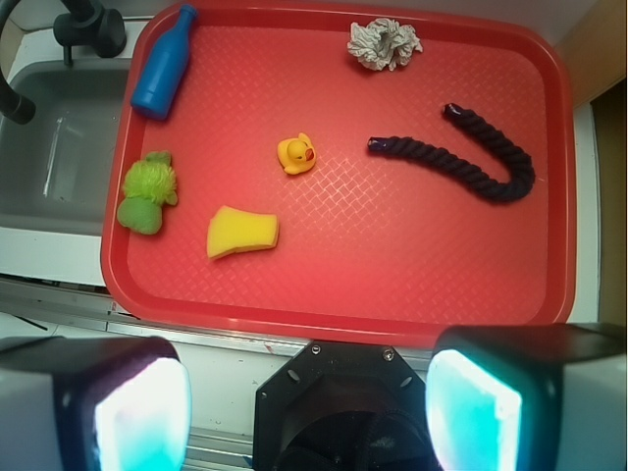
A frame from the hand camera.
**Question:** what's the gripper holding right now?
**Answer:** nothing, it's empty.

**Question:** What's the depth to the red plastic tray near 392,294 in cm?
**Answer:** 28.8

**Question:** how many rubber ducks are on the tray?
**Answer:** there is one rubber duck on the tray.

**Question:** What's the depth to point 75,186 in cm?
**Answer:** 30.7

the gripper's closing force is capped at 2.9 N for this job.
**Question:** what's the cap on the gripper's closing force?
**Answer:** the closing force is capped at 2.9 N.

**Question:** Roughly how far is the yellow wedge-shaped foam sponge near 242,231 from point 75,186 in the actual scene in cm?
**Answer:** 18.4

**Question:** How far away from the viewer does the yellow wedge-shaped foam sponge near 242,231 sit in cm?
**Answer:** 26.7

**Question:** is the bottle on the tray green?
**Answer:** no, it's blue.

